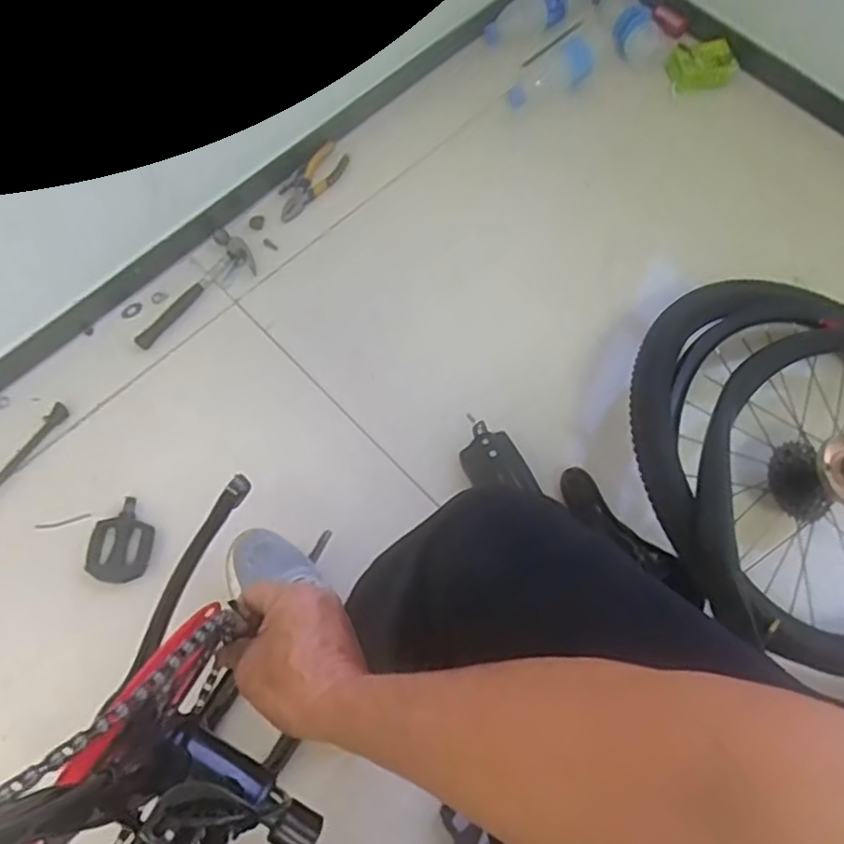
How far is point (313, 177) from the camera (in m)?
1.10
